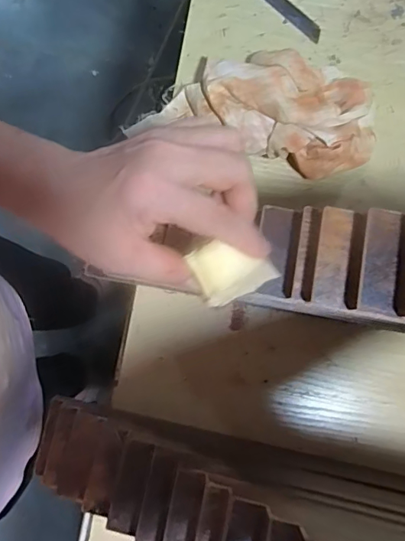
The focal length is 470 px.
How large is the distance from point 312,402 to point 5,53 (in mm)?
1535

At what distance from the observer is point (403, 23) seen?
0.471 m

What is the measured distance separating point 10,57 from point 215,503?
5.205 feet

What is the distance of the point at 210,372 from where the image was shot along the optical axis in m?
0.442

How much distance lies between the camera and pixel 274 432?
0.436 metres

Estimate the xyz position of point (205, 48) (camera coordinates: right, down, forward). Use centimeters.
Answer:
(0.3, -22.8, 46.0)

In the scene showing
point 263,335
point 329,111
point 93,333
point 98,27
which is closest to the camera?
point 329,111

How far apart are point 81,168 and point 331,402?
30.4cm

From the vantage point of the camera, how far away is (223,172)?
25.4cm

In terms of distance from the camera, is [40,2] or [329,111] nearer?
[329,111]

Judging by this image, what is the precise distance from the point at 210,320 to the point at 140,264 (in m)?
0.186

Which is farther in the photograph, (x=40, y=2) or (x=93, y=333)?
(x=40, y=2)

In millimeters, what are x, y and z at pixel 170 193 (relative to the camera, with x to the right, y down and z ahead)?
(-17, -41, 240)

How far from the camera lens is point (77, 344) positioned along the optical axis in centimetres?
127.1

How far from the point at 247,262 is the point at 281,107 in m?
0.190

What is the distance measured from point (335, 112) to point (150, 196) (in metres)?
0.241

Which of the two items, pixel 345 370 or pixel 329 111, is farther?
pixel 345 370

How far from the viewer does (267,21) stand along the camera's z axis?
1.534 ft

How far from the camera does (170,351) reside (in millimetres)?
442

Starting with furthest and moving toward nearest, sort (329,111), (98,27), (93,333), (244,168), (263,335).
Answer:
(98,27), (93,333), (263,335), (329,111), (244,168)

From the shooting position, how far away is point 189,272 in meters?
0.286

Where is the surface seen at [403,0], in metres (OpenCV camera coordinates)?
(0.211, -0.284, 0.473)

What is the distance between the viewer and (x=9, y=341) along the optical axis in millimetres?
424
